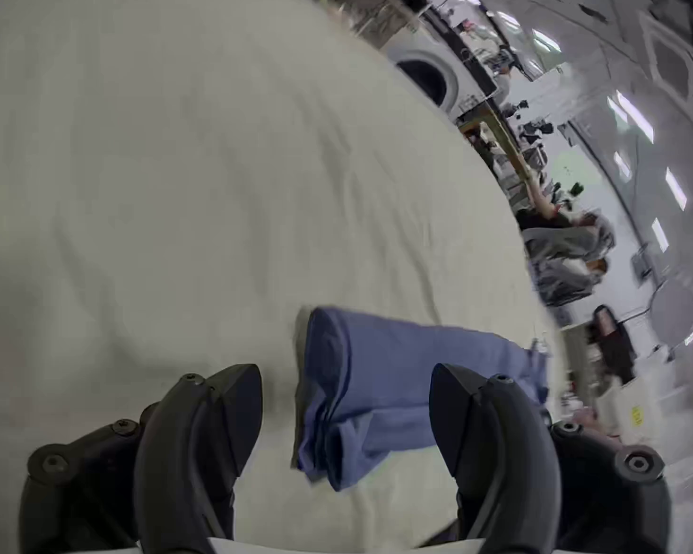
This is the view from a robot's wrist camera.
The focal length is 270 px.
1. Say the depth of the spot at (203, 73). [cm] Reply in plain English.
The distance between the lens and the spot at (203, 73) is 16.4 centimeters.
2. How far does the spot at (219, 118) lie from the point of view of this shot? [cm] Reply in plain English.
Along the camera's viewing axis, the spot at (219, 118) is 16.7 centimeters out.
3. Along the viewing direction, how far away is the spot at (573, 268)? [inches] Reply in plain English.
The camera is separated from the spot at (573, 268) by 67.5 inches.
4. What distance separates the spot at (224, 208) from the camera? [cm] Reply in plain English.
The camera sees the spot at (224, 208) at a depth of 15.4 centimeters.
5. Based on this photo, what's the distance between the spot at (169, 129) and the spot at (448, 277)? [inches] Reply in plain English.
Going straight from the spot at (169, 129) to the spot at (448, 277) covers 13.5 inches.
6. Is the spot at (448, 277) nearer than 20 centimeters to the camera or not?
no
